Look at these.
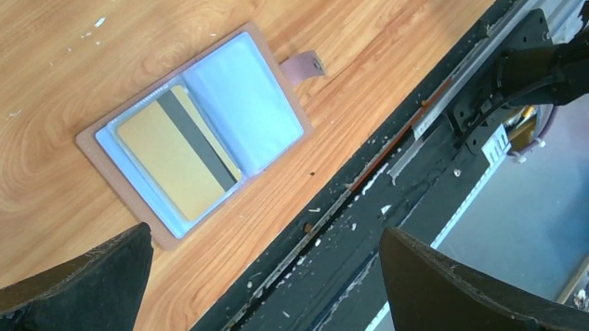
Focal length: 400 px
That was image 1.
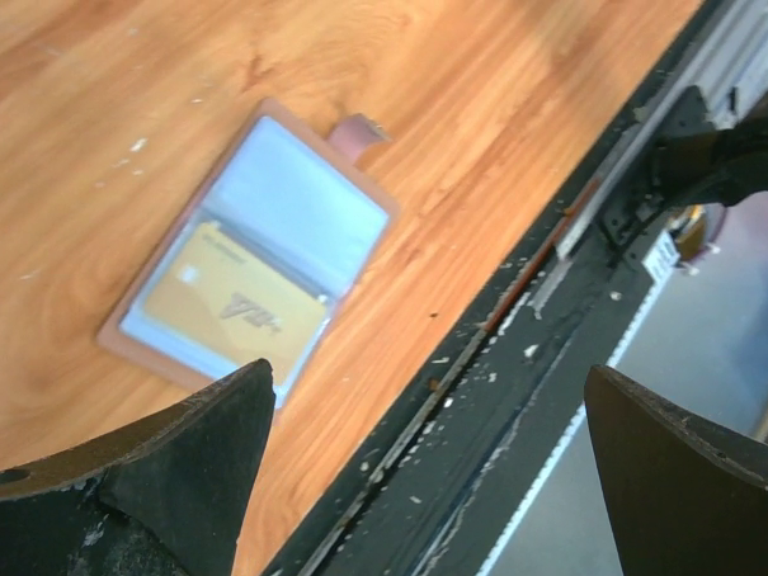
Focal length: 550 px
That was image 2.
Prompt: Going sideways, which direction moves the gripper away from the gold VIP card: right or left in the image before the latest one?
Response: Right

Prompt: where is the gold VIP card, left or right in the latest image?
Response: Left

